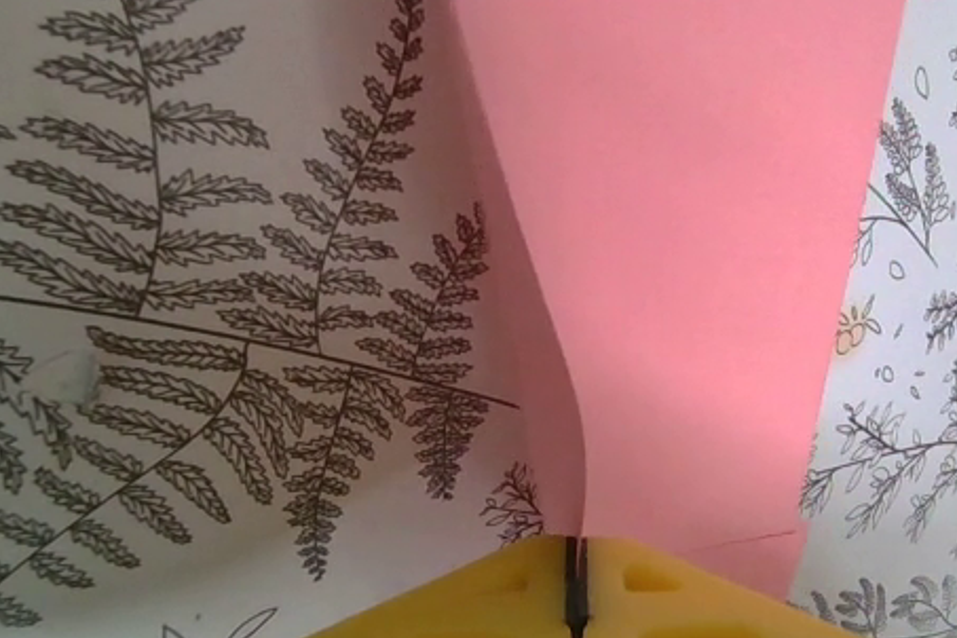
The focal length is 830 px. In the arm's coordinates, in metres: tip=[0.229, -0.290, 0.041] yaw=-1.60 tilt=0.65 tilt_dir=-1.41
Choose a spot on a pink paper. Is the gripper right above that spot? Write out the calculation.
Pink paper: pixel (683, 91)
Where the gripper would land: (455, 470)
Error right in the picture ≈ 0.038 m
Error up in the picture ≈ 0.049 m
Picture right, in the arm's axes = (cos(yaw), sin(yaw)) = (cos(-1.60), sin(-1.60)) = (-0.029, -1.000)
Picture up, in the arm's axes = (-sin(yaw), cos(yaw)) = (1.000, -0.029)
Move = error right × picture right + error up × picture up = 0.038 × (-0.029, -1.000) + 0.049 × (1.000, -0.029) = (0.048, -0.039) m
New position = tip + move = (0.229, -0.290) + (0.048, -0.039) = (0.277, -0.329) m
Length of the move = √(0.048² + (-0.039)²) = 0.062 m
Lined up (within 0.02 m)? 0.062 ≥ 0.02, so no
